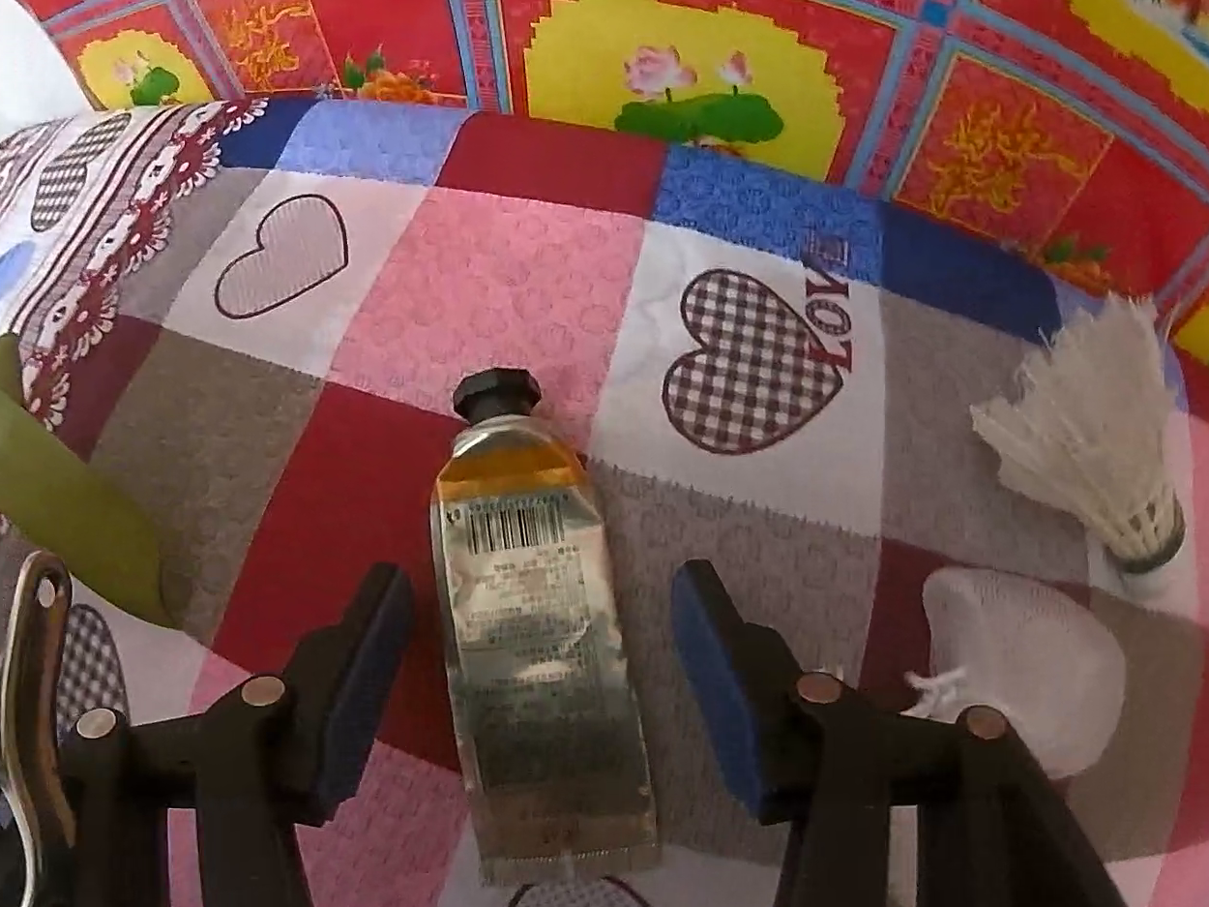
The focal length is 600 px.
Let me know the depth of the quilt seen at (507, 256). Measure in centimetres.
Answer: The depth is 17.1 centimetres.
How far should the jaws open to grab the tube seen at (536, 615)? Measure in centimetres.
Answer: About 3.5 centimetres.
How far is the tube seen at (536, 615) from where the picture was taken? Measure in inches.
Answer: Depth: 4.5 inches.
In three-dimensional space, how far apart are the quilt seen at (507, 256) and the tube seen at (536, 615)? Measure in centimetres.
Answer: Looks like 10.4 centimetres.
